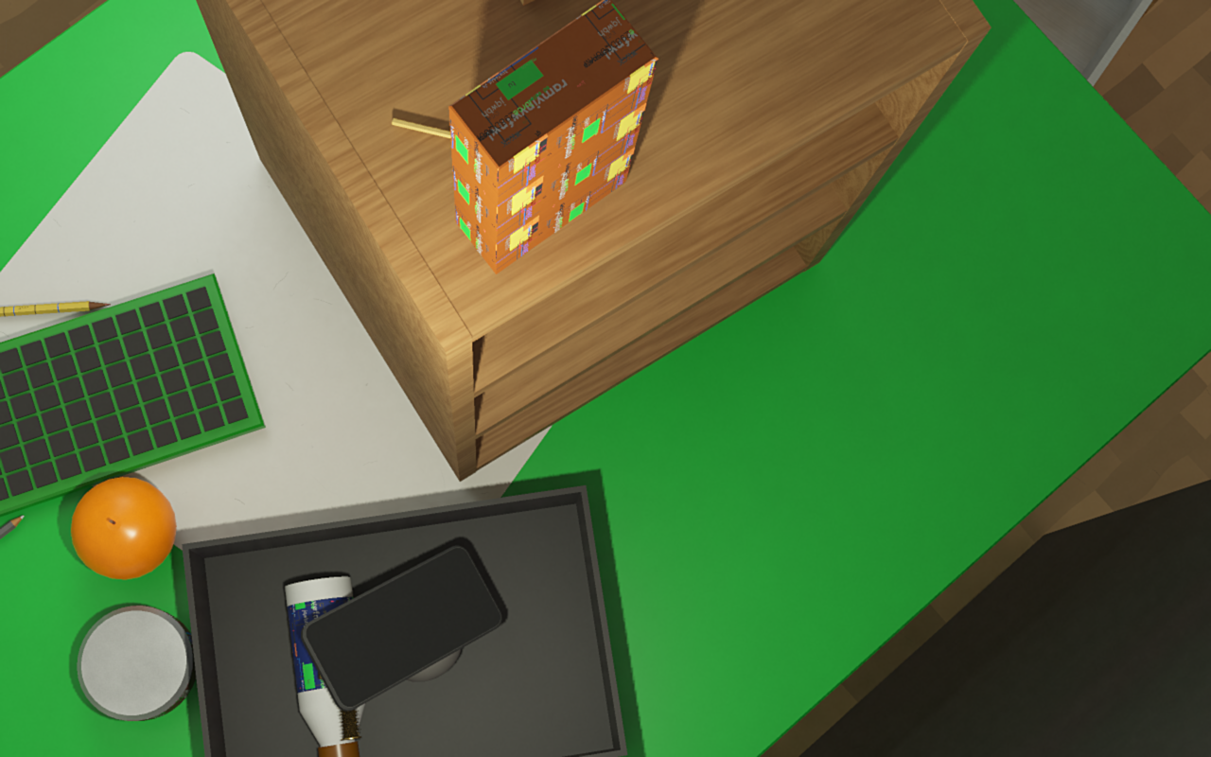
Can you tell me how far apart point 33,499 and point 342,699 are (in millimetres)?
305

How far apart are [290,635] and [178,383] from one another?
218 mm

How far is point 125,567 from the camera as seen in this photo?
1.25m

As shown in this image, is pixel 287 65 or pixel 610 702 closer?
pixel 287 65

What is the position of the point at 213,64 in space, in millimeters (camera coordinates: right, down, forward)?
(-323, -258, 1394)

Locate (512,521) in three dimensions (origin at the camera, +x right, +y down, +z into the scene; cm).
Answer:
(-7.3, 11.3, 133.3)

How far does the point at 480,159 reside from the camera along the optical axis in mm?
727

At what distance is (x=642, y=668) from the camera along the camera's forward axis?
1.32m

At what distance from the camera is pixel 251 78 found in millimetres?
1020

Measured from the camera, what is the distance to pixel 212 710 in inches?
49.10

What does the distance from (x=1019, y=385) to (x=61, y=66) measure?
82.6 centimetres

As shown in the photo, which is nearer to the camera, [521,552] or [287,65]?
[287,65]

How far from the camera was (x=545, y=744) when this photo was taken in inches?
51.23

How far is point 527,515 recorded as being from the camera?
1.33 meters

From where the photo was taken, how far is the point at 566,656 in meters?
1.31

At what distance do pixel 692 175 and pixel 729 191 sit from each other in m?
0.17

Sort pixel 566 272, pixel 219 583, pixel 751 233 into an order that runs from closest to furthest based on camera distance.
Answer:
pixel 566 272 < pixel 751 233 < pixel 219 583

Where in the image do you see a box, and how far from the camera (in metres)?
[549,133], 0.713 metres
